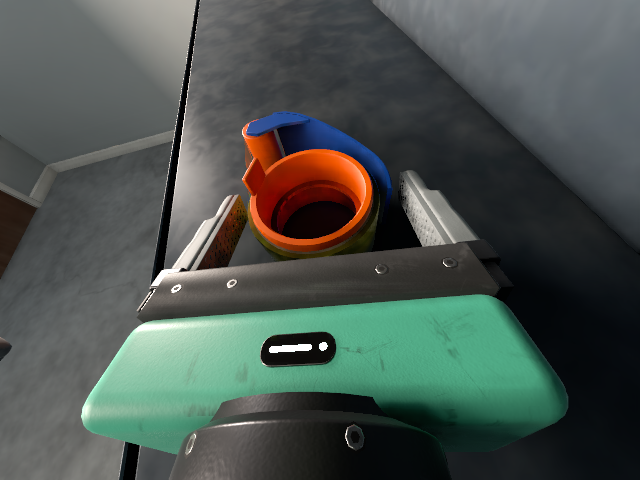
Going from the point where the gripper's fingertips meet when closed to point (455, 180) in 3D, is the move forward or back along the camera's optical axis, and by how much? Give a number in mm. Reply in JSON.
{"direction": "forward", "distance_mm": 34}

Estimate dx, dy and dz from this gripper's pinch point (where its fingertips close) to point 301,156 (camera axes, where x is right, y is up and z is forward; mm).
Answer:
(-12, 27, -4)

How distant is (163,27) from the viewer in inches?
66.61

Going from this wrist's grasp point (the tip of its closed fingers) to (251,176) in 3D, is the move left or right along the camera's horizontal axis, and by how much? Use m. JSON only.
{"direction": "left", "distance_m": 0.041}

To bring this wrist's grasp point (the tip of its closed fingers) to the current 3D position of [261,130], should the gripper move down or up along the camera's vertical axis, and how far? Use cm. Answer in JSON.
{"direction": "up", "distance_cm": 5.3}

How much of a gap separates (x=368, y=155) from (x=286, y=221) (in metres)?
0.087

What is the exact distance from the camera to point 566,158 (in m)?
0.176

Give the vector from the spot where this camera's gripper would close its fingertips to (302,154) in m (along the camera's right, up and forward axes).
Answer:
(-0.011, 0.028, -0.004)

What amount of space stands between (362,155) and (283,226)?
0.280 ft

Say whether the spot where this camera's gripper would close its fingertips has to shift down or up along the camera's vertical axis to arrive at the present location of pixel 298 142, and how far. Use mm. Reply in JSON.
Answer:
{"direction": "up", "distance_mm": 56}

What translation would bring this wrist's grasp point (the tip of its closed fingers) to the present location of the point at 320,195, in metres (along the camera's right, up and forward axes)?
(0.001, 0.007, 0.033)

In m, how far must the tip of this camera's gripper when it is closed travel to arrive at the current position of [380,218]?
0.050

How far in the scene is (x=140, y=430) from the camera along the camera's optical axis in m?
0.052

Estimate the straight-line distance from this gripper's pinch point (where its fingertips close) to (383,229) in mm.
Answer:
61

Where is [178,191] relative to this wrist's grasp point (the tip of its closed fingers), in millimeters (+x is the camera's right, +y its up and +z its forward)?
(-148, 19, 76)

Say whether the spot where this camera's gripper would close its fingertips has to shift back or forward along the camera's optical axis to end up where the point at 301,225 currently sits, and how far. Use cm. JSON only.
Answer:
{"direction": "forward", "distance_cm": 3.1}

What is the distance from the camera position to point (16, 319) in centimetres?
160.4

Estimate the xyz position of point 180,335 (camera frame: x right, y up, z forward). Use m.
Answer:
(-0.040, -0.027, 0.064)

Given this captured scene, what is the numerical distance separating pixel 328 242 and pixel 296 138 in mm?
123

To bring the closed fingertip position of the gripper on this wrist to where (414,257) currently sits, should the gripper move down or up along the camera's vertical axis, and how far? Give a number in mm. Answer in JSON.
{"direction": "down", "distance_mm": 37}
